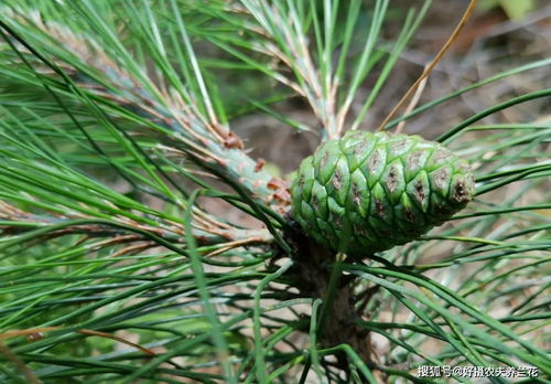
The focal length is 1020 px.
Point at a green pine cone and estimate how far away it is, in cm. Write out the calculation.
Location: (377, 190)
Endpoints: (293, 203), (472, 177)
Size in pixels = √((472 - 293)² + (203 - 177)²) = 181 px
Physical size ≈ 5.2 cm
Depth = focal length × physical size / size in pixels = 1020 × 5.2 / 181 = 29.3 cm
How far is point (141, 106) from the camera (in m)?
0.362
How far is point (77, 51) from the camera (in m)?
0.380
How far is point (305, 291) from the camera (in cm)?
33.7
